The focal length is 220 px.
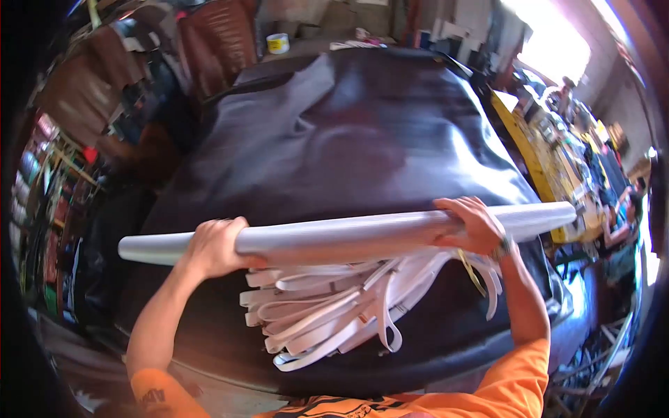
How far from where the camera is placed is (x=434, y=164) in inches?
18.93

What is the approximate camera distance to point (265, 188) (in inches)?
17.51

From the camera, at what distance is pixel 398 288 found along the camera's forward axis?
0.392 m

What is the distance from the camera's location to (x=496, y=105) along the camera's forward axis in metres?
1.116

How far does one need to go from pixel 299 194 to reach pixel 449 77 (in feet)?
2.848

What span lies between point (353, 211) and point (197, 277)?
0.954 feet

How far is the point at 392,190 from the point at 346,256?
0.161 m

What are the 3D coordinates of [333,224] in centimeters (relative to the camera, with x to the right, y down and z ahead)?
(-0.8, 3.0, 35.1)

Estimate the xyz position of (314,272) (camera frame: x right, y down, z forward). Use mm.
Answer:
(-44, 120, 377)

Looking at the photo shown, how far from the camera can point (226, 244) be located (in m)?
0.314

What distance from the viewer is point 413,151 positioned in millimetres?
519

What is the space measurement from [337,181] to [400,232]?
172 millimetres

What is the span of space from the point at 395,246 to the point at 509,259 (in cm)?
20.9

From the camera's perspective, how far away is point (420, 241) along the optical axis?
0.350 metres

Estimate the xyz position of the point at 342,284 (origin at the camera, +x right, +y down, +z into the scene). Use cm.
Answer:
(0.9, 15.0, 39.3)

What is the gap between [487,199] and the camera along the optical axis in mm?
401

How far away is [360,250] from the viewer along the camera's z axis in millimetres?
359
